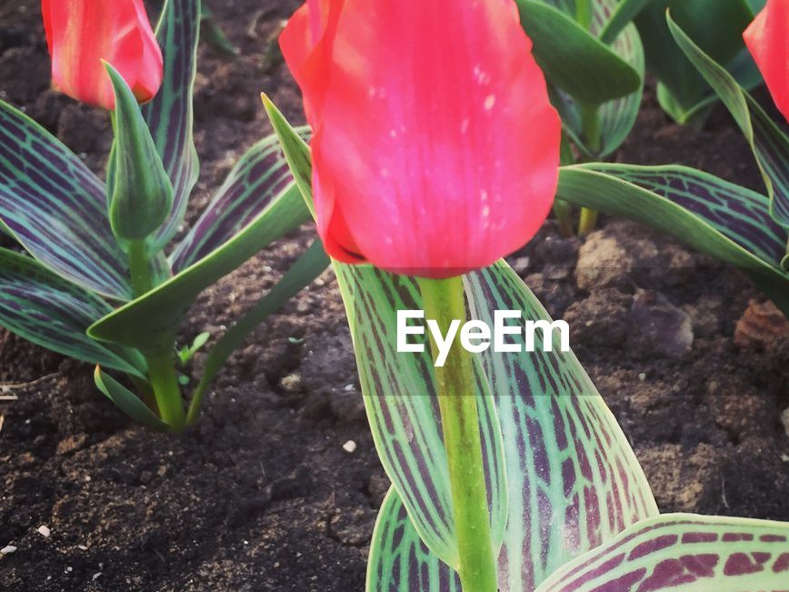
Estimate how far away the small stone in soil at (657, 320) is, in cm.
53.0
